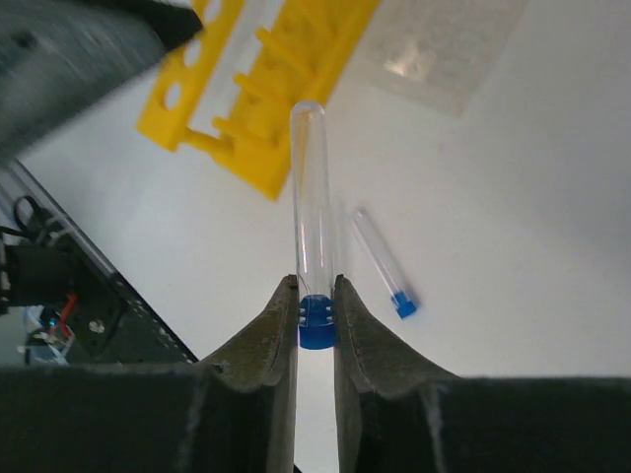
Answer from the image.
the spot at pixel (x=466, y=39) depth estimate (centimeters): 28.5
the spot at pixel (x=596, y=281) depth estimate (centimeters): 23.9
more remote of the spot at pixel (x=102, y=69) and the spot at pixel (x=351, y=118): spot at pixel (x=351, y=118)
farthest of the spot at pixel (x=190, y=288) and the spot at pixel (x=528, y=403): spot at pixel (x=190, y=288)
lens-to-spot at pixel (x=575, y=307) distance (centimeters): 24.3
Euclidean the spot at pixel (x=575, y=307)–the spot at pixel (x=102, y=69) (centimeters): 26.1
